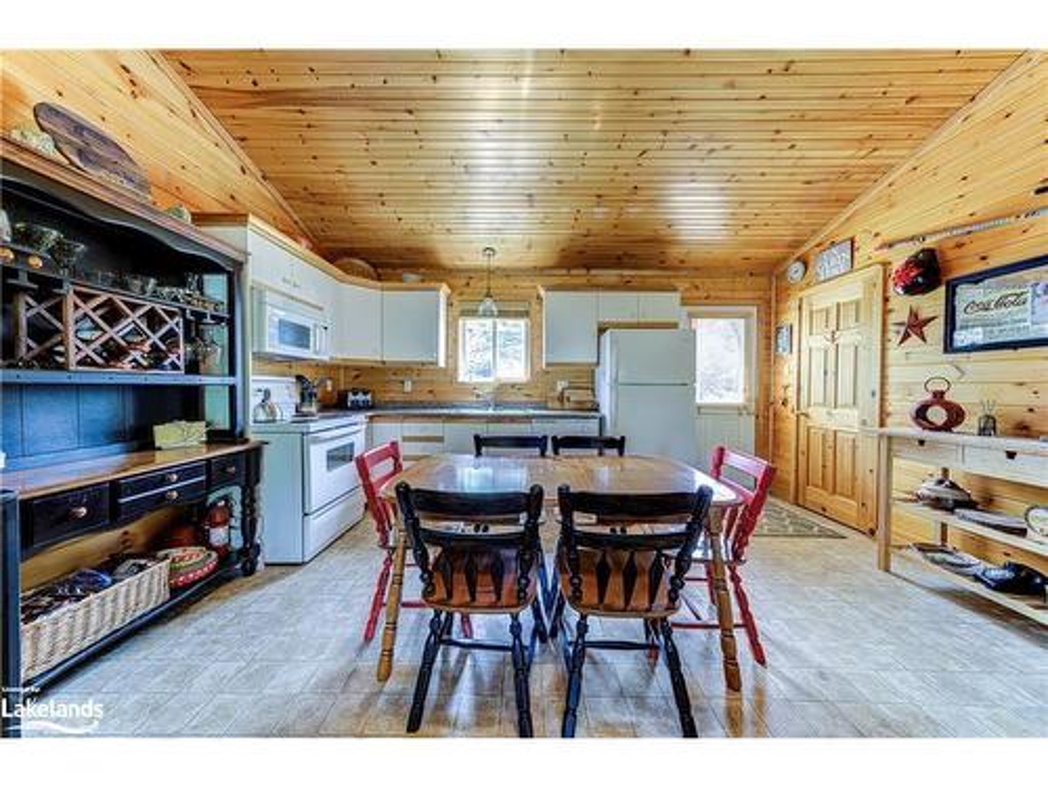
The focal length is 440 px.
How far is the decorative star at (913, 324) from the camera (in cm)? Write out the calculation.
Endpoints: (895, 323), (931, 323)
True size ≈ 25.4 cm
Size in pixels = 931 - 895 = 36 px
Distance = focal length * true size / size in pixels = 440 * 25.4 / 36 = 310.4 cm
